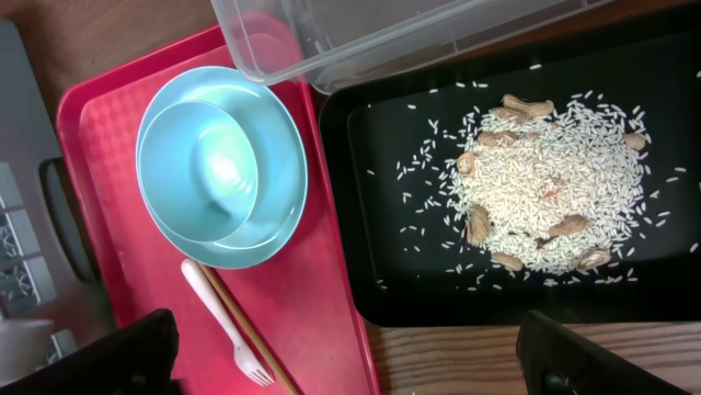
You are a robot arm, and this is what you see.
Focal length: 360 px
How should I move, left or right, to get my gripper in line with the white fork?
left

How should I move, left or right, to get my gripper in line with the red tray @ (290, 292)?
left

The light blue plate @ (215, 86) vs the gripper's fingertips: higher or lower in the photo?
higher

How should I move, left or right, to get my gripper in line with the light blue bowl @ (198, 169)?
left

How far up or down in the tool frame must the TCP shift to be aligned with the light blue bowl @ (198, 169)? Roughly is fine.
down 2 in

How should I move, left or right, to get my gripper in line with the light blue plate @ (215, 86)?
left

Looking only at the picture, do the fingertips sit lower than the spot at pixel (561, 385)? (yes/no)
no

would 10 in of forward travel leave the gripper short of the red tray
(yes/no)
no

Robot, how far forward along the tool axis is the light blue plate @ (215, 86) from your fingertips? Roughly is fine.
10 in

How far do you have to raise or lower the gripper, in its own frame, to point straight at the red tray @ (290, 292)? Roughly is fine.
down 6 in

